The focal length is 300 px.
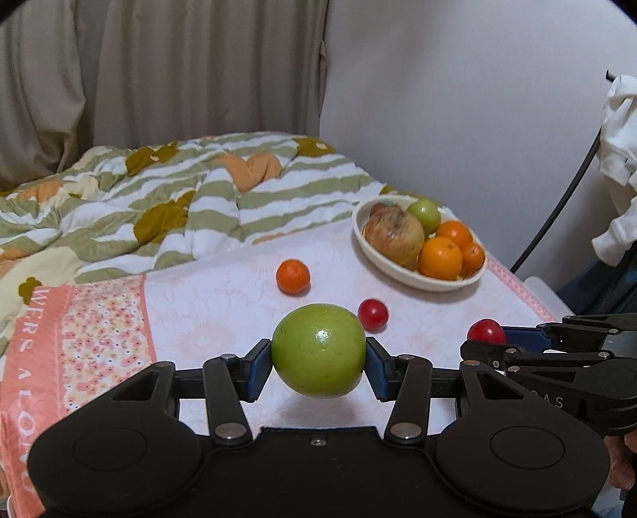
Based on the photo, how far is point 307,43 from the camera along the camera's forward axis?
42.55 inches

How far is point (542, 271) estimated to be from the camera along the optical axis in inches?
27.47

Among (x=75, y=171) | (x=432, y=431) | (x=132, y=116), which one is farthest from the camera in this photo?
(x=132, y=116)

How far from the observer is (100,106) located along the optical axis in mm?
815

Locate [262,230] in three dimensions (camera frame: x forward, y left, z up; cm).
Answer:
(70.1, 13.5, 11.5)

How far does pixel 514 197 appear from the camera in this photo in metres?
0.71

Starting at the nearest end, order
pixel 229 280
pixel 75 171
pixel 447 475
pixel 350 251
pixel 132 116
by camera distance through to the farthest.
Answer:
pixel 447 475 → pixel 229 280 → pixel 350 251 → pixel 75 171 → pixel 132 116

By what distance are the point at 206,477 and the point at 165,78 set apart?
1.40 metres

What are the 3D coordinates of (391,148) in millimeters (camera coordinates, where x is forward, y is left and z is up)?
(1054, -278, 501)

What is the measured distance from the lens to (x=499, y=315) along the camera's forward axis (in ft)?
1.11

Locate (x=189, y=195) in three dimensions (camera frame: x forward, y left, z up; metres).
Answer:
(0.741, 0.356, 0.228)

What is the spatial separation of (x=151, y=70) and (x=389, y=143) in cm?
104.9

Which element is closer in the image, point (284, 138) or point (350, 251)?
point (350, 251)

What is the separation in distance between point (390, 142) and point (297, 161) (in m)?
0.38

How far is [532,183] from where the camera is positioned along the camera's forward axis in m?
0.65

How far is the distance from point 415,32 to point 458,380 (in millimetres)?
1128

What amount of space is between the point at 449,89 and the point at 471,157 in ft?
0.78

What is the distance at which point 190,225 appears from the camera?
0.59 metres

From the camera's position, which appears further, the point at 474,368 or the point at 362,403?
the point at 362,403

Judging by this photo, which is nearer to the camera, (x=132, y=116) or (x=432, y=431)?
(x=432, y=431)

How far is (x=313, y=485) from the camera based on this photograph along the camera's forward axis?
1.81 inches

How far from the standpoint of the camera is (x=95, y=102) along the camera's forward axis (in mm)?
783

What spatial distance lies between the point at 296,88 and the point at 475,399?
1.56 meters
